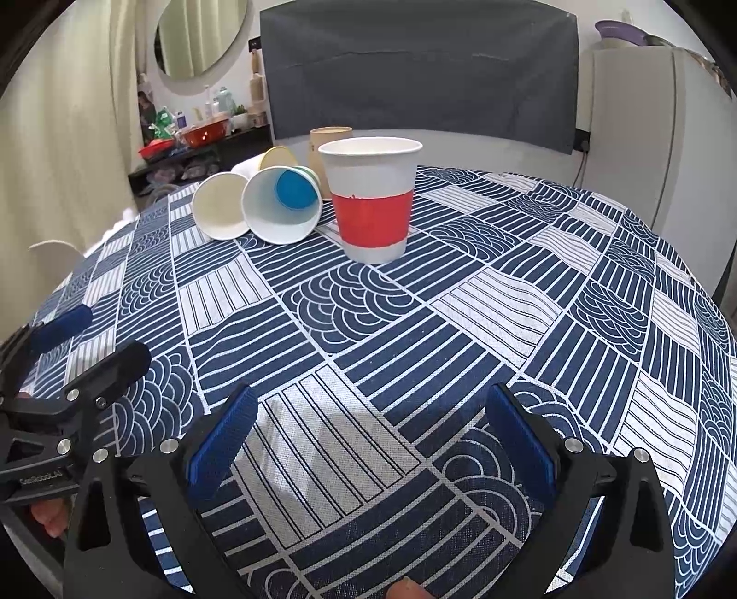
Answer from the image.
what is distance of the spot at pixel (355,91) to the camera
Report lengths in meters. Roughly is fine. 0.77m.
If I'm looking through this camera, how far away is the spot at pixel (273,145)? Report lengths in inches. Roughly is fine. 38in.
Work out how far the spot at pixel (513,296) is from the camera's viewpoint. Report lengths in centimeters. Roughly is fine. 18cm.
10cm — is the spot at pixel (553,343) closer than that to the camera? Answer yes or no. No.
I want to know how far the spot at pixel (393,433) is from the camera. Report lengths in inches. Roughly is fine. 5in.
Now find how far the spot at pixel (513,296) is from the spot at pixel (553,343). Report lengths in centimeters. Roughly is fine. 5cm.
